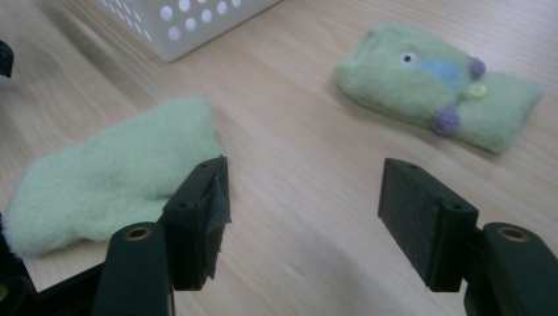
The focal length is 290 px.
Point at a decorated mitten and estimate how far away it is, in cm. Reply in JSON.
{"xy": [411, 77], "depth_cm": 17.1}
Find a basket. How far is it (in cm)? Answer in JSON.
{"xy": [173, 24], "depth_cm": 20.6}
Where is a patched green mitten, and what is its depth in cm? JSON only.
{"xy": [99, 187], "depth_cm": 14.3}
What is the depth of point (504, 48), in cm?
21.5
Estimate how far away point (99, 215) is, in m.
0.137
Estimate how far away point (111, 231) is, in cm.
13.4
